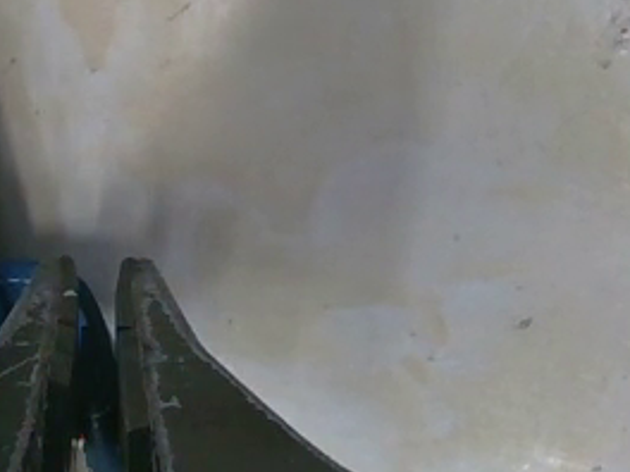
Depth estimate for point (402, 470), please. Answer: The distance between the lens and point (402, 470) is 171 millimetres.
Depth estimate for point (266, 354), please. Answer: The distance between the lens and point (266, 354) is 165 millimetres.
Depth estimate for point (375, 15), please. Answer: The distance between the lens and point (375, 15) is 138 millimetres.
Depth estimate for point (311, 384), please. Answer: The distance between the lens and point (311, 384) is 167 millimetres.
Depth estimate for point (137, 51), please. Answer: The distance between the lens and point (137, 51) is 144 millimetres.
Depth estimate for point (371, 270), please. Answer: The distance between the lens and point (371, 270) is 156 millimetres.
